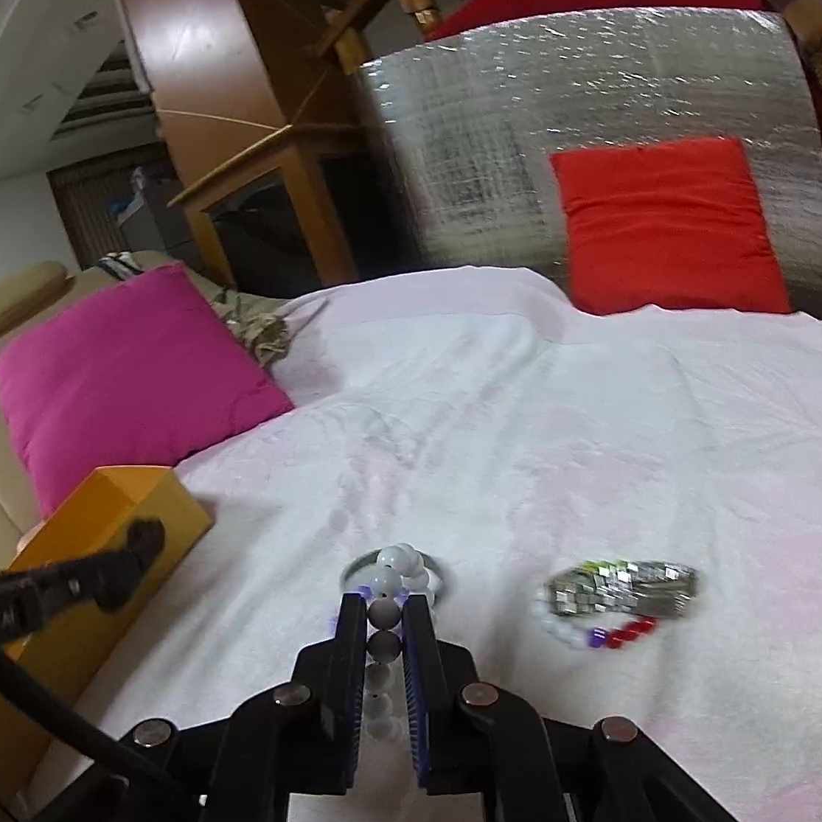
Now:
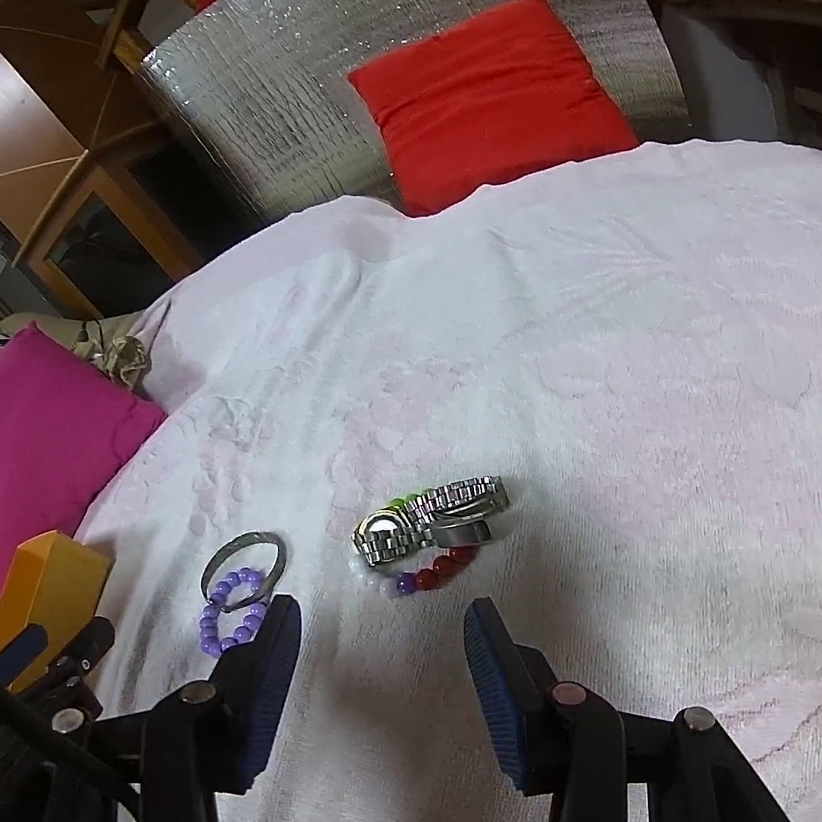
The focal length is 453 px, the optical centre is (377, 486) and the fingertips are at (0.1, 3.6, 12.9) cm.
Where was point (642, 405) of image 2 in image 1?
[796, 540]
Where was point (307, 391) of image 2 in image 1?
[485, 436]
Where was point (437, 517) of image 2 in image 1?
[635, 587]
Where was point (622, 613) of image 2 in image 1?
[771, 699]
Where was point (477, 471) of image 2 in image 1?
[666, 557]
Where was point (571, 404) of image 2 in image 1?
[745, 524]
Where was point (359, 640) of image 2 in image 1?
[533, 677]
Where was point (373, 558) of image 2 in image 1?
[568, 608]
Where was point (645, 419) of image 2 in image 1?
[798, 551]
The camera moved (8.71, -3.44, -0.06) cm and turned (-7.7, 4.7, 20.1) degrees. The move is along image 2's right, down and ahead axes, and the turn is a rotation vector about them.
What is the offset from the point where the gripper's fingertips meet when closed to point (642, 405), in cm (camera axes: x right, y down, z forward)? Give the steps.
Match in image 1: (796, 540)
Lens distortion: too large to triangulate
Depth by eye ~ 18.5 cm
Right of the camera ~ 12.5 cm
Down from the camera ~ -3.8 cm
From the fingertips = (right, down, depth) - fingertips = (12.5, -3.8, 18.5) - (0.1, 3.6, 12.9) = (12.4, -7.4, 5.6) cm
Between the fingers? no
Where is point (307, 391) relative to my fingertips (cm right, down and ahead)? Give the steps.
Match in image 1: (485, 436)
Lens distortion: small
With the camera's turn undone = (485, 436) rotated by (7.7, -4.7, -20.1) degrees = (415, 347)
Shift in x = 415 - 307 = 108 px
Pixels from centre = 415 - 377 = 38 px
Depth = (focal length * move right - pixels from centre * move ahead) / shift = (453 * 8.71 - 38 * (-0.06)) / 108 = (3945.63 - (-2.28)) / 108 = 3947.91 / 108 = 36.6 cm
Right of the camera ~ -5.8 cm
Down from the camera ~ -7.9 cm
From the fingertips = (right, down, depth) - fingertips = (-5.8, -7.9, 36.6) - (0.1, 3.6, 12.9) = (-5.9, -11.5, 23.7) cm
Between the fingers? no
